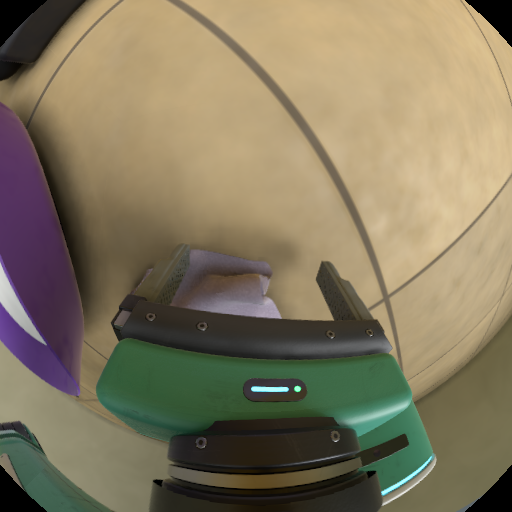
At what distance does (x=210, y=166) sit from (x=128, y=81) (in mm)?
129

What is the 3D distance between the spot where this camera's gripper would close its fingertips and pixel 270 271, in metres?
0.037

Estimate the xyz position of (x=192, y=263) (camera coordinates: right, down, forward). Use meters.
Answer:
(-0.062, 0.007, 0.186)

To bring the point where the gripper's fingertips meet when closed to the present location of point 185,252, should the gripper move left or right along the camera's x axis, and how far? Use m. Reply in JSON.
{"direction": "left", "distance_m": 0.054}

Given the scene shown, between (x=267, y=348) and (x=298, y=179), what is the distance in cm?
14.4

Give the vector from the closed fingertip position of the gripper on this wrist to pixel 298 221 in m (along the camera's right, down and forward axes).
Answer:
(0.040, -0.038, 0.017)

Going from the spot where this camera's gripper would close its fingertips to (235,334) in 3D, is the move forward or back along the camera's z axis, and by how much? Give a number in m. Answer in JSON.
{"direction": "back", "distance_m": 0.097}

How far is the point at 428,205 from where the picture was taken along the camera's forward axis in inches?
6.73

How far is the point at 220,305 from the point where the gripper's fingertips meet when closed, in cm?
4.9

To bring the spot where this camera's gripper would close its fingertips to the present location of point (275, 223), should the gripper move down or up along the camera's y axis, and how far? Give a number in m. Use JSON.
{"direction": "up", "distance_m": 0.036}

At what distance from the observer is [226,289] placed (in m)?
0.164

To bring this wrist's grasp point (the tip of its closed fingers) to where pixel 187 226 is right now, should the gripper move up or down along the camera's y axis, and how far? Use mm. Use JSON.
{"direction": "up", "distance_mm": 34}

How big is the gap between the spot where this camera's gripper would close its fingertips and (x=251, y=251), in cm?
3.2

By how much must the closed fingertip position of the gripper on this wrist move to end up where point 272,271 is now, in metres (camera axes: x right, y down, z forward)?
(0.017, 0.010, 0.042)

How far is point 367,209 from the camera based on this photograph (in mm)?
176

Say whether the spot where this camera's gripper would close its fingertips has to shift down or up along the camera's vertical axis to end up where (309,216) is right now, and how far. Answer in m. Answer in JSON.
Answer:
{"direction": "up", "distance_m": 0.043}

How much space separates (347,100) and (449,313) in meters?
0.461

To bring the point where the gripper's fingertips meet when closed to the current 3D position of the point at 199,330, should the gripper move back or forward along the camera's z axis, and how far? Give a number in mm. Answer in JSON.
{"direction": "back", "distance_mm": 99}

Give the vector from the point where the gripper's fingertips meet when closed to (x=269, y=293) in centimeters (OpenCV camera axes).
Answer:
(1.5, 3.6, 5.6)

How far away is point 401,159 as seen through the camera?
14.9cm
